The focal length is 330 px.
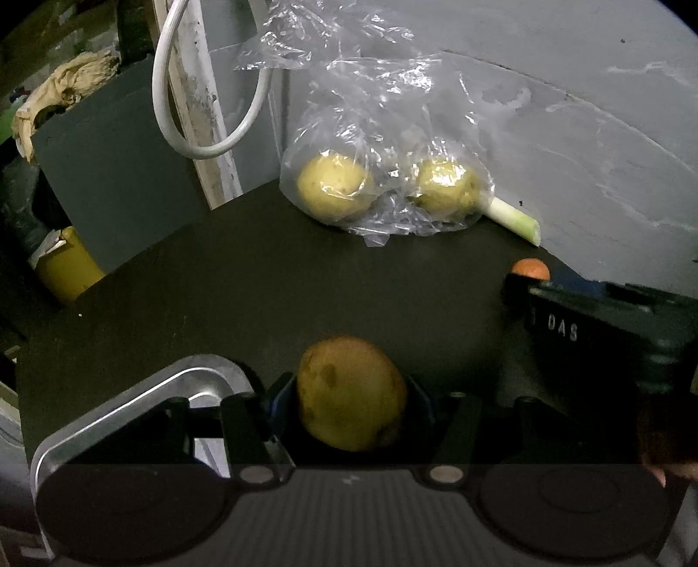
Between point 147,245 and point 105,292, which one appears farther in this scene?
point 147,245

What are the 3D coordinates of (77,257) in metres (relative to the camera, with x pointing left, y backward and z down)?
(1.215, -1.038, -0.195)

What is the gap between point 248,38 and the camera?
1.220 ft

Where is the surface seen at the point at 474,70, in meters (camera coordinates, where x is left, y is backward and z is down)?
(-0.106, -0.211, -0.198)

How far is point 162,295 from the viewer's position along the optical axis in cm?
23.7

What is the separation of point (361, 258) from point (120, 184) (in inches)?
33.77

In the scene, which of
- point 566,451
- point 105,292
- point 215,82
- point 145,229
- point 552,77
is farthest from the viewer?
point 145,229

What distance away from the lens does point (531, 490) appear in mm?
48

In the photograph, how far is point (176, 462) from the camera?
0.059 metres

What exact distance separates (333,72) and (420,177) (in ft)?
0.358

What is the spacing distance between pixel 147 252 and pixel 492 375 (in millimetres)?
316

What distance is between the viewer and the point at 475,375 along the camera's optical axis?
0.633ft

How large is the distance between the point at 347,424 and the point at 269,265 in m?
0.161

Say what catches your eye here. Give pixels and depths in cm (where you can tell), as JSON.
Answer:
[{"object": "dark desk", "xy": [244, 297], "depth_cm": 23.3}, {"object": "white cable", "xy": [161, 106]}, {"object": "grey wall", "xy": [567, 131], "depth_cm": 18.4}, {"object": "rounded metal tray", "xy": [131, 401], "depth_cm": 16.5}]

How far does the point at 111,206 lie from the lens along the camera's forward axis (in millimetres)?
724

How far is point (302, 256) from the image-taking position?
0.257 m

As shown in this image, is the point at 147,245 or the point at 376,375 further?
the point at 147,245

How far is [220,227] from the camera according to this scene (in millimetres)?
285
